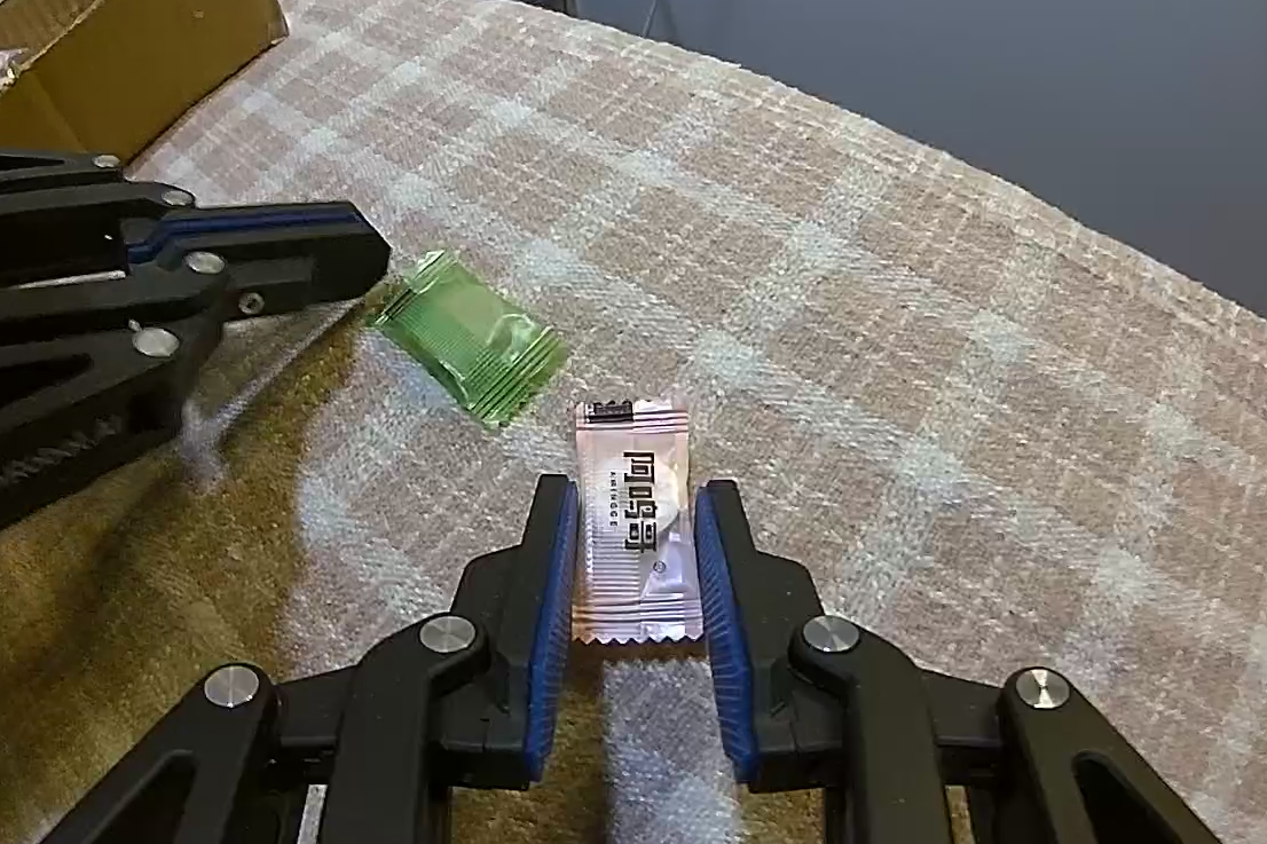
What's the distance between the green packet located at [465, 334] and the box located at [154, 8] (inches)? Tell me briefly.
About 7.2 in apart.
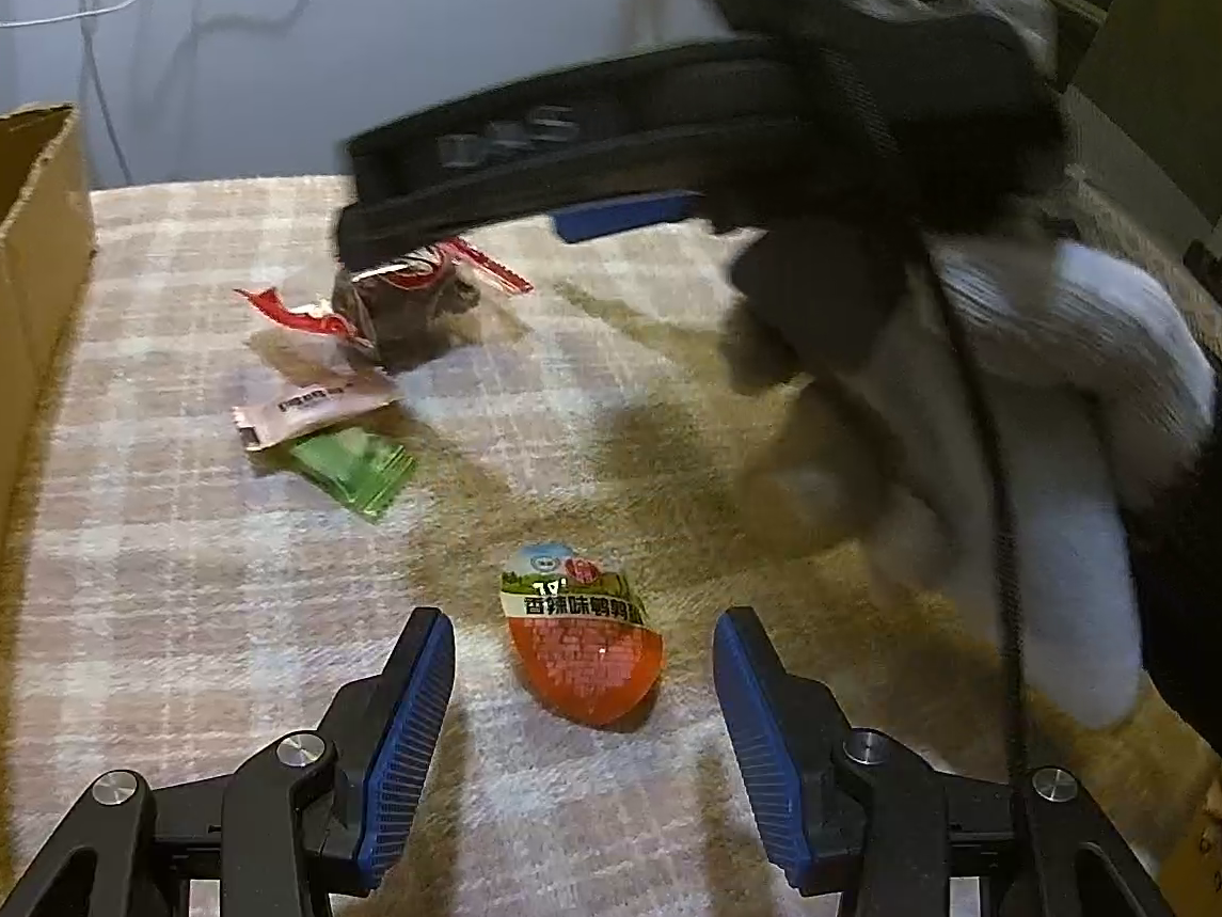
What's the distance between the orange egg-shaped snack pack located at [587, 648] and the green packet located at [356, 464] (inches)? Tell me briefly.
About 3.2 in apart.
